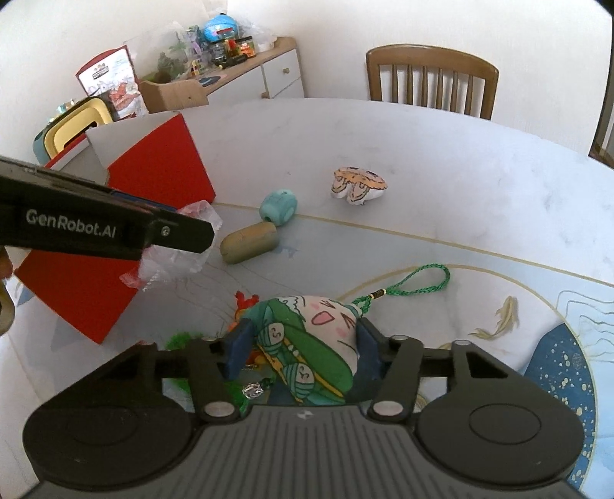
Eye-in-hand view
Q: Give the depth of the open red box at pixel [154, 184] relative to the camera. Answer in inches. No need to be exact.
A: 9
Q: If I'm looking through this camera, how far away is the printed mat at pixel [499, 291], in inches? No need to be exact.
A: 7
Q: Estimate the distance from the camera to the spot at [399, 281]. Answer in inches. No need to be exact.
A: 8
